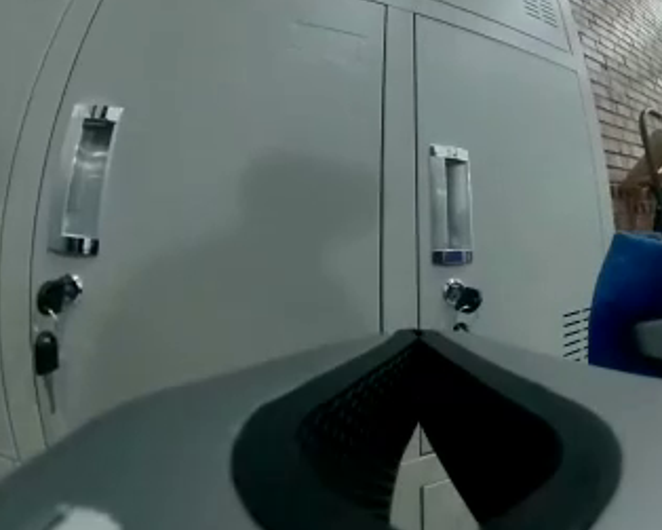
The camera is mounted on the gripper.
Please tell me whether the spot at (277, 22) or the cloth at pixel (656, 290) is farther from the camera.
[A] the cloth at pixel (656, 290)
[B] the spot at (277, 22)
B

Camera distance of the spot at (538, 288)?
[A] 61.1 centimetres
[B] 28.1 centimetres
[C] 41.5 centimetres
B

If I'm looking through this camera, how far away is the spot at (418, 254)?
[A] 43.7 centimetres
[B] 25.7 centimetres
B

how much farther is the spot at (443, 235) compared to the spot at (176, 100)
[A] 2.7 centimetres
[B] 4.1 centimetres
[C] 6.2 centimetres
B

Camera distance of the spot at (150, 387)?
[A] 7.7 centimetres
[B] 22.5 centimetres
[C] 13.1 centimetres
B

Is the spot at (232, 184) at less than 10 centimetres from the camera?
[A] No
[B] Yes
A

